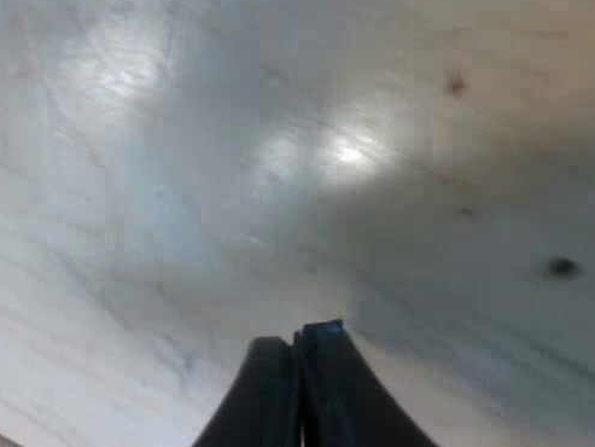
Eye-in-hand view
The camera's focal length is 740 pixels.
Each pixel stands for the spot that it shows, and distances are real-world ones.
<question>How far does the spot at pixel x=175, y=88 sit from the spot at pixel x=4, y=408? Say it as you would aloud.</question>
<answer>Ten centimetres</answer>
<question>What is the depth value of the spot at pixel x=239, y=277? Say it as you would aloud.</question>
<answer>Fifteen centimetres</answer>
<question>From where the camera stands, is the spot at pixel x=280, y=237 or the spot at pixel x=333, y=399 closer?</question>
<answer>The spot at pixel x=333, y=399</answer>
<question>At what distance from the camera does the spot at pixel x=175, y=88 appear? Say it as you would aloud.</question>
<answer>Fifteen centimetres</answer>
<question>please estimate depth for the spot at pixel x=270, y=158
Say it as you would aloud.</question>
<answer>Fourteen centimetres</answer>
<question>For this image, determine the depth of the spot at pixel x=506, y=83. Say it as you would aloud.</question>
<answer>Thirteen centimetres</answer>
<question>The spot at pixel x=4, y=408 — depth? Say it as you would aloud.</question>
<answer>Nineteen centimetres</answer>
